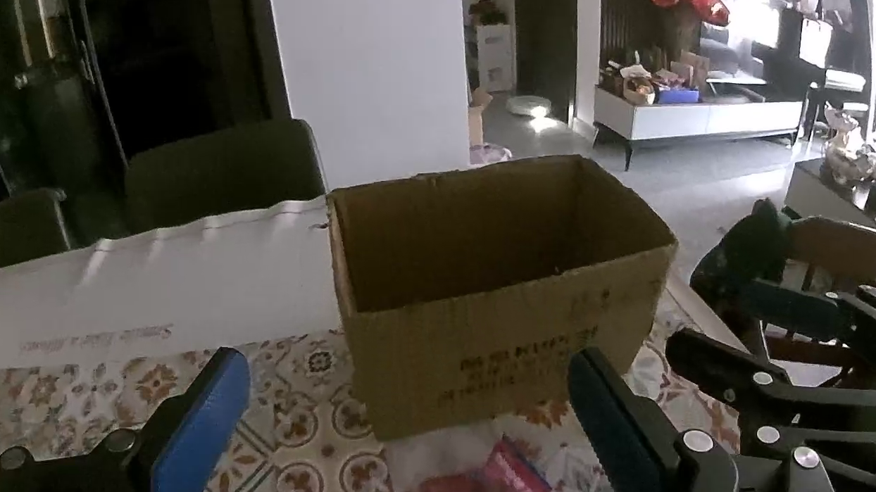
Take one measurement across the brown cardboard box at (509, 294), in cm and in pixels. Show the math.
True span ≈ 19.9 cm
Opposite edges: (489, 166), (528, 405)
Span in pixels = √((528 − 489)² + (405 − 166)²) = 242 px
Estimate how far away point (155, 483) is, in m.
0.061
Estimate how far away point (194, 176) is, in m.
0.675
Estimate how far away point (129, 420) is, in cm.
33.3
